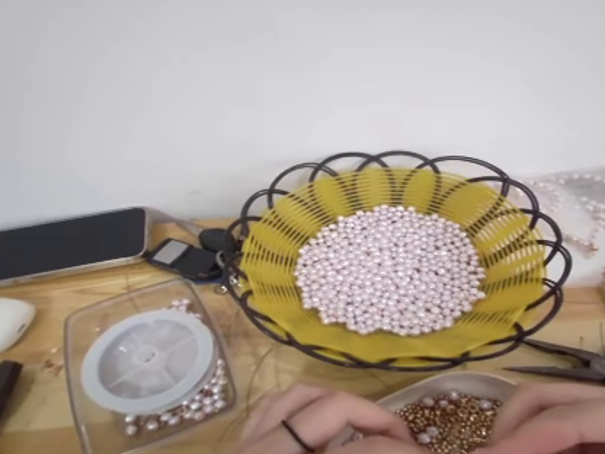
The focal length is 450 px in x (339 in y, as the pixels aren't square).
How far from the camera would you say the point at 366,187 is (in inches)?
14.13

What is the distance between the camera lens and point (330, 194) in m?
0.358

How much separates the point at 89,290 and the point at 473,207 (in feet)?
1.012

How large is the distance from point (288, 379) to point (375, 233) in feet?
0.485

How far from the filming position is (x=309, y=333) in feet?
0.902

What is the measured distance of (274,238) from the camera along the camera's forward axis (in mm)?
330

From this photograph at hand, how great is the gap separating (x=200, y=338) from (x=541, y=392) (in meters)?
0.197

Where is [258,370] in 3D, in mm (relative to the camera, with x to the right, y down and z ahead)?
(-28, 123, 299)

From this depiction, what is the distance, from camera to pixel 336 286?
0.311 metres

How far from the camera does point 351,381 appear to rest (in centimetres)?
28.6

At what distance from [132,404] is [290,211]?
7.60 inches

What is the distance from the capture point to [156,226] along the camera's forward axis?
39.7 cm

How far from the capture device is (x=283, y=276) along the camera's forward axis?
31.9 cm

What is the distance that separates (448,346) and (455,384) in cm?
3.9

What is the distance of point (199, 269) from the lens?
35.6 centimetres

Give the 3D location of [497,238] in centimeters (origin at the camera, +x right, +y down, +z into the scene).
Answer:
(14.1, 1.1, 32.0)

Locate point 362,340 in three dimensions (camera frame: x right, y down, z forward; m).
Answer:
(0.036, 0.090, 0.271)
